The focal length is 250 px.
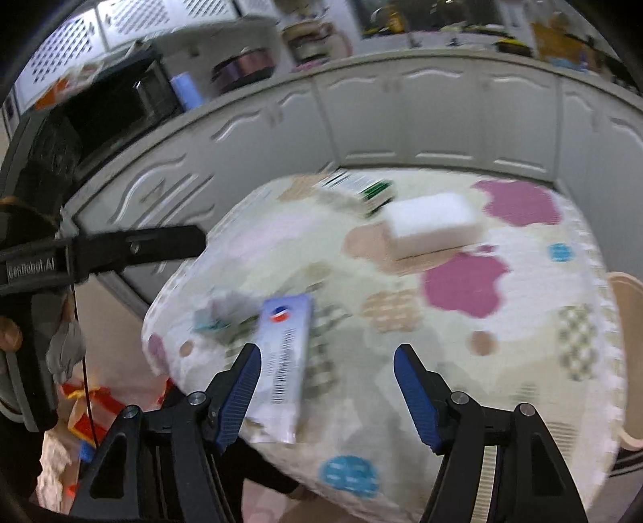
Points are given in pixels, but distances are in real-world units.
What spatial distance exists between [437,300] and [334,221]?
0.166 meters

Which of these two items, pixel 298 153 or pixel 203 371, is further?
pixel 298 153

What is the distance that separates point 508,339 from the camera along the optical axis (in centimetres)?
14.4

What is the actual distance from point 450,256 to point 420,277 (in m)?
0.040

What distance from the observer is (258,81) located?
0.902 meters

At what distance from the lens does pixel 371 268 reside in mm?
232

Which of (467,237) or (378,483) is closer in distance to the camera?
(378,483)

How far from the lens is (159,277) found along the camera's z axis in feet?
2.172

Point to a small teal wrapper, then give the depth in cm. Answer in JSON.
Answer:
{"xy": [213, 318], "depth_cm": 21.3}

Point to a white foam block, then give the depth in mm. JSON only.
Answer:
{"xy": [434, 225], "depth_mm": 202}

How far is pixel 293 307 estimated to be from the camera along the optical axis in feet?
0.670

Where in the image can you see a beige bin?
[631, 362]

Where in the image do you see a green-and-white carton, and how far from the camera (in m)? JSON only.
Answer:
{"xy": [358, 189], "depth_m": 0.281}

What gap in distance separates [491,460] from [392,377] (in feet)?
0.310

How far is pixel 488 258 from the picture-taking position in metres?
0.195

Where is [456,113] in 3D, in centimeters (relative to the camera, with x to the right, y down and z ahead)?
(68.2, -88.6, 90.6)

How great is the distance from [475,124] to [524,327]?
131.0 centimetres

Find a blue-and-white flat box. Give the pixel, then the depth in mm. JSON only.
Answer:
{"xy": [285, 354], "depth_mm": 173}

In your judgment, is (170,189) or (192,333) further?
(170,189)

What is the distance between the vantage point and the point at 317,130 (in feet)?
4.044

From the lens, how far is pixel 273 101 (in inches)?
35.50

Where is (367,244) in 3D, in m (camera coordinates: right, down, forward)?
(0.046, -0.043, 0.255)
